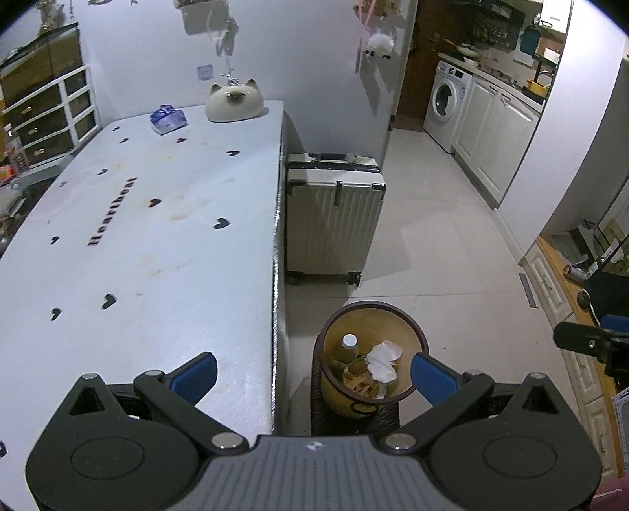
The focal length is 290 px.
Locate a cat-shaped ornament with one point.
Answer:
[235,101]

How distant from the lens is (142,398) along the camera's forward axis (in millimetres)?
78

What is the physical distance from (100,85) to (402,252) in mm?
1615

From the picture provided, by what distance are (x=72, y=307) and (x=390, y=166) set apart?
2175 millimetres

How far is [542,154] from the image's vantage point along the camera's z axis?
46.74 inches

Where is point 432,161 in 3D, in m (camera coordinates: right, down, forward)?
(1.008, -1.070, 2.186)

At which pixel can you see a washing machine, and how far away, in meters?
[446,104], 2.123 meters

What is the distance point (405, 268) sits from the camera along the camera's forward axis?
1.431 meters

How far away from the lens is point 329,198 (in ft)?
3.158

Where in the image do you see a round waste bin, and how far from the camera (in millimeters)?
(372, 354), 735 millimeters

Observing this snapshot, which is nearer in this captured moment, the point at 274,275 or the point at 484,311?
the point at 274,275

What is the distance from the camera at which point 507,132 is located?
4.810ft

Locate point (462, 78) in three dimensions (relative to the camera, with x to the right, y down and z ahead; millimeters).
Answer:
(1261, -1774, 1779)

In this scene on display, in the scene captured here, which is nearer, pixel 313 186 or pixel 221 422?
pixel 221 422

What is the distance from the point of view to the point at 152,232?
448 millimetres

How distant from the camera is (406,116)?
273.5 cm

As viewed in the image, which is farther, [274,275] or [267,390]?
[274,275]

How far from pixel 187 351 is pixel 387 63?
3.355 ft

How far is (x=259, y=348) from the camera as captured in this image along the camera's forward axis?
33.9 centimetres

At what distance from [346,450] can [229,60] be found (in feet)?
3.515

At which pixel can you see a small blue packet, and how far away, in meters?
[168, 119], 0.672 meters

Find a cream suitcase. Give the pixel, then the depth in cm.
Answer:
(334, 218), 104.1 cm

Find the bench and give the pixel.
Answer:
[138,244]
